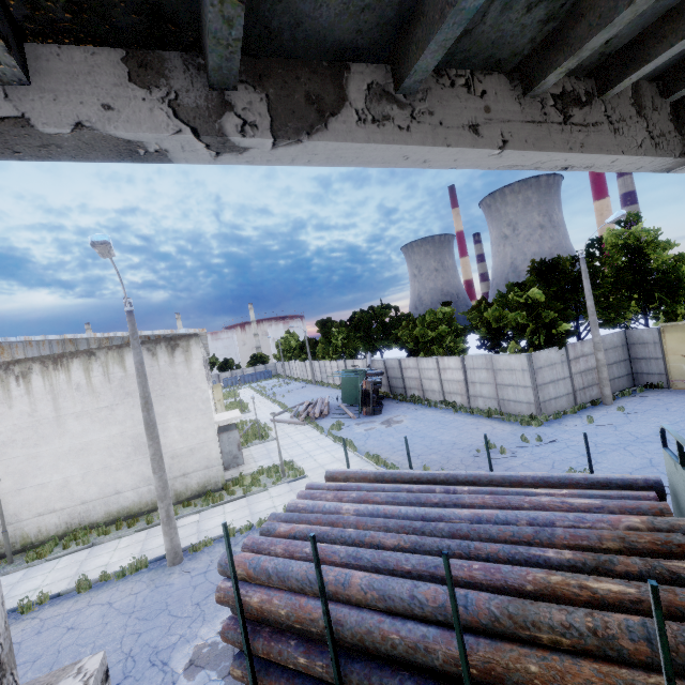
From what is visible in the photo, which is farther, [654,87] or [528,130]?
[654,87]

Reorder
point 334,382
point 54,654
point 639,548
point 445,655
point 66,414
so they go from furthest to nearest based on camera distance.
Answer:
point 334,382
point 66,414
point 54,654
point 639,548
point 445,655

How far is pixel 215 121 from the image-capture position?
1976mm

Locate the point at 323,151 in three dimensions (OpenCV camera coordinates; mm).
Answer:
(-127, -1296, 2324)

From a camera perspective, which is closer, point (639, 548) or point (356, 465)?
point (639, 548)

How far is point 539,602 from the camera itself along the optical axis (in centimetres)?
318

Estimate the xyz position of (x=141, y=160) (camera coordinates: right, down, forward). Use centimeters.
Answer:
(-121, -110, 206)

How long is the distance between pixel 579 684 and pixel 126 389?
1780 cm

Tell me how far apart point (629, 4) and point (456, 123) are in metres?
1.14

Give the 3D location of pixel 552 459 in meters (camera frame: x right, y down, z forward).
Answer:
(8.61, 4.80, 14.02)

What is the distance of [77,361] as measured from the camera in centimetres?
1533

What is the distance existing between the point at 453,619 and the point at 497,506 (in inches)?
84.9

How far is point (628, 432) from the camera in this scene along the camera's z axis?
1528cm

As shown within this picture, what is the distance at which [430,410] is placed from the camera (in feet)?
84.3

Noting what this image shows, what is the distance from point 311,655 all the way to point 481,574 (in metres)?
2.30

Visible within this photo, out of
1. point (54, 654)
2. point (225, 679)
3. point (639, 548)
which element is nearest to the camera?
point (639, 548)

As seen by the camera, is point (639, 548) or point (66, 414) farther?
point (66, 414)

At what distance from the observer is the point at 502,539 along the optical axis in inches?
164

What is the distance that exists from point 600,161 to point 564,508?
414 centimetres

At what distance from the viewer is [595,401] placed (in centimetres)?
1977

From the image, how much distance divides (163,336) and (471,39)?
56.4 ft

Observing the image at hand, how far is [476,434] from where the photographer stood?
18719 mm

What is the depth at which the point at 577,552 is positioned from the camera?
144 inches
